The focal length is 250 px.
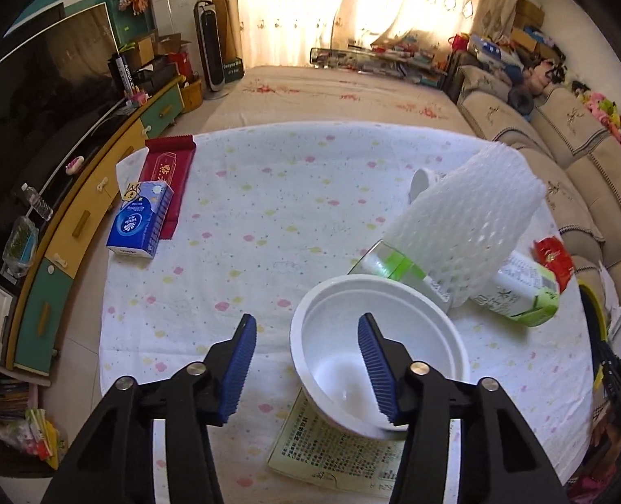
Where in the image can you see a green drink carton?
(526, 289)

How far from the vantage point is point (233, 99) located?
55.12 inches

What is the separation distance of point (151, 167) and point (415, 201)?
10.89 inches

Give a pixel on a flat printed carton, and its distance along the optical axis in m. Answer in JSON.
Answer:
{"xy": [334, 460], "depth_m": 0.108}

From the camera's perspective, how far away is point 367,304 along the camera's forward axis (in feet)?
0.45

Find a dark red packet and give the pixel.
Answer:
(167, 175)

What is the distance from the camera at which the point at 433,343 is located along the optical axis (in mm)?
124

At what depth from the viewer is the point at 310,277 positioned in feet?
0.66

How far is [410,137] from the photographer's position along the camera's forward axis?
279mm

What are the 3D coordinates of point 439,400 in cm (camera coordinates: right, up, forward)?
(3.8, -4.3, 5.6)

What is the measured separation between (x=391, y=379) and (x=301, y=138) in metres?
0.26

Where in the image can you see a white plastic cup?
[334,358]

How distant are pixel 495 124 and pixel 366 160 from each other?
1543mm

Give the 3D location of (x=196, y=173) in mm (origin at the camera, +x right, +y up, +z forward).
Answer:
(-124, 87, 244)

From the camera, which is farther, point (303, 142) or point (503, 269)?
point (303, 142)

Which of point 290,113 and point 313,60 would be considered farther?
point 313,60

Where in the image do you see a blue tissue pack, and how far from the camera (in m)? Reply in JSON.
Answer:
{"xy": [139, 220], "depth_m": 0.190}

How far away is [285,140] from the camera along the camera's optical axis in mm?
264

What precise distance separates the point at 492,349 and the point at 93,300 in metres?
1.41

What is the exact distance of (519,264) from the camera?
0.520 feet

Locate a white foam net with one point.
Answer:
(465, 232)

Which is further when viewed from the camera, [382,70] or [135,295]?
[382,70]

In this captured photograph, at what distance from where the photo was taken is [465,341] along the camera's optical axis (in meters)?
0.18
